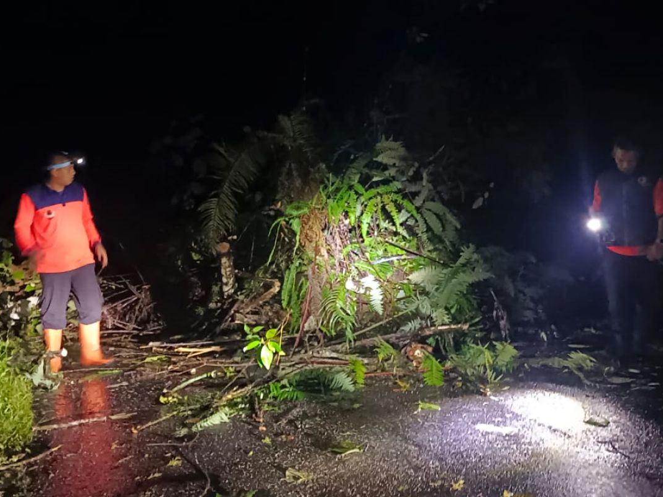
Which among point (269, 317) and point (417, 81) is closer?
point (269, 317)

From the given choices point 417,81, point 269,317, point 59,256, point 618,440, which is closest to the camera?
point 618,440

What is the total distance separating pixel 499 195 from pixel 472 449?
4.92m

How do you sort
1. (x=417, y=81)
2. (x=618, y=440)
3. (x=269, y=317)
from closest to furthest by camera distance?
(x=618, y=440)
(x=269, y=317)
(x=417, y=81)

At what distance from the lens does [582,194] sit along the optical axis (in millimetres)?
9103

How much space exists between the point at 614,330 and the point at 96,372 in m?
5.09

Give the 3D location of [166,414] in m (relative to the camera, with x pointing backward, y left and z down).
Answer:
(-4.81, 1.26, 1.27)

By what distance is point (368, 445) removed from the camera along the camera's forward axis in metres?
4.32

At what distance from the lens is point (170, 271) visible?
838cm

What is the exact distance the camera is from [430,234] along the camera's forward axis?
22.8 ft

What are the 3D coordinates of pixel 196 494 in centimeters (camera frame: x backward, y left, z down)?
(-365, 78, 143)

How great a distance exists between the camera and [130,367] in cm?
591

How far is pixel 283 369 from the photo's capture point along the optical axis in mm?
5533

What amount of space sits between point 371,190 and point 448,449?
3249 mm

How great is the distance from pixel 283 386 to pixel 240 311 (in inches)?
71.5

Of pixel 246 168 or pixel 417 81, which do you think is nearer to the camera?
pixel 246 168

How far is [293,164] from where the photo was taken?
22.6 feet

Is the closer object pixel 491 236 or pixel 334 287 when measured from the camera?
pixel 334 287

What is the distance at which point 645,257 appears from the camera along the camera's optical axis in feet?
20.0

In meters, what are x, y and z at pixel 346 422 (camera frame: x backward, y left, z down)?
(-4.71, -0.11, 1.29)

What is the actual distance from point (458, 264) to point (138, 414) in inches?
134

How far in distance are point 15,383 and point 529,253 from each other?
5.45 meters

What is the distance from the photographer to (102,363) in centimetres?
600
